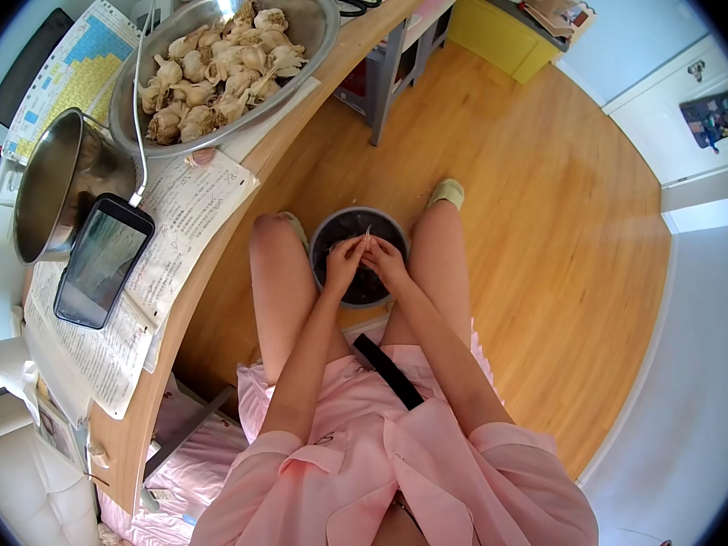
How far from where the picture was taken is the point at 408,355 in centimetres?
48.1

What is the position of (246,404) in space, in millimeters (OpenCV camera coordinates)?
(-277, 311, 567)

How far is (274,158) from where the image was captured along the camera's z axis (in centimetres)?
27.8

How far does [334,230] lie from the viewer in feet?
2.577

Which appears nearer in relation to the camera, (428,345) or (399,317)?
(428,345)

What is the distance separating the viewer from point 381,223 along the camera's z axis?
74.5 cm

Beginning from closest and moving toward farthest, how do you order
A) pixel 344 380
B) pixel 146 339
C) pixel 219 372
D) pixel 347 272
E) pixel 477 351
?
pixel 146 339
pixel 344 380
pixel 347 272
pixel 477 351
pixel 219 372

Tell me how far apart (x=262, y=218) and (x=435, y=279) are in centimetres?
34.6

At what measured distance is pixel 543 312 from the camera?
1033 millimetres

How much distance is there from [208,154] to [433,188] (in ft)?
2.994

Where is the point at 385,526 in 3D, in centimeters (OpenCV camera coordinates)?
(2.2, 24.0, 18.3)

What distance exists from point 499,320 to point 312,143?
40.13 inches

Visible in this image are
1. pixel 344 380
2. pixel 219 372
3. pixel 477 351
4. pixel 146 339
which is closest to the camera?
pixel 146 339

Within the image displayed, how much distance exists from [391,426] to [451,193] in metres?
0.887

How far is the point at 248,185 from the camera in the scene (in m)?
0.255

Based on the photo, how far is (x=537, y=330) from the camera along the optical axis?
1022mm

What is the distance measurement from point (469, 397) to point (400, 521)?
20.3 cm

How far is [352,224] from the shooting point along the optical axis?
0.750 metres

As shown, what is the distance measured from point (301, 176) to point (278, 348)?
74.4 cm

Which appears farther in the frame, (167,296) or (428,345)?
(428,345)

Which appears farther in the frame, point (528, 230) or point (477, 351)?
point (528, 230)

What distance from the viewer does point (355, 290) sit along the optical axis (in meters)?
0.781

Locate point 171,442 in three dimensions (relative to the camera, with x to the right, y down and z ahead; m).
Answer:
(-0.517, 0.457, 0.517)
